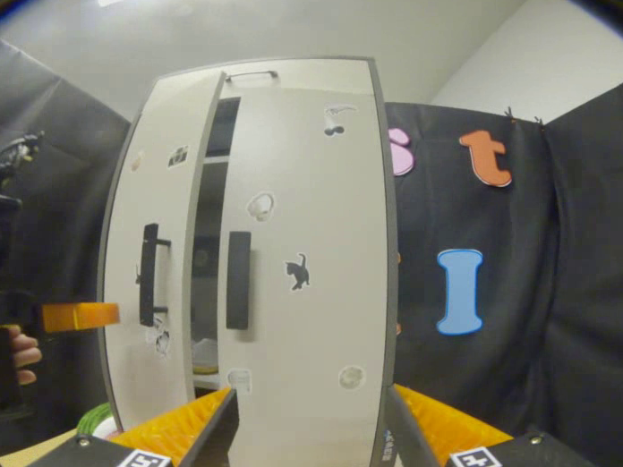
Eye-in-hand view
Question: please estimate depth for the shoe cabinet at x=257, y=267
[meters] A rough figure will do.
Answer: about 0.43 m

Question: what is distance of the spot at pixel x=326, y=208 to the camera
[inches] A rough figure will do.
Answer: about 18 in

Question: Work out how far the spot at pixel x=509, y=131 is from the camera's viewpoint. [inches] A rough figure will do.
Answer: about 38 in

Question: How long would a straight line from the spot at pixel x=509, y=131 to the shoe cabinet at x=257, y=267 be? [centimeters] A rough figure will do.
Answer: about 123 cm

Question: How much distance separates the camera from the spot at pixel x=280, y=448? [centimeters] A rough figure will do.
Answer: about 35 cm

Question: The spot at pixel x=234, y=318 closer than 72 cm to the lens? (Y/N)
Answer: Y

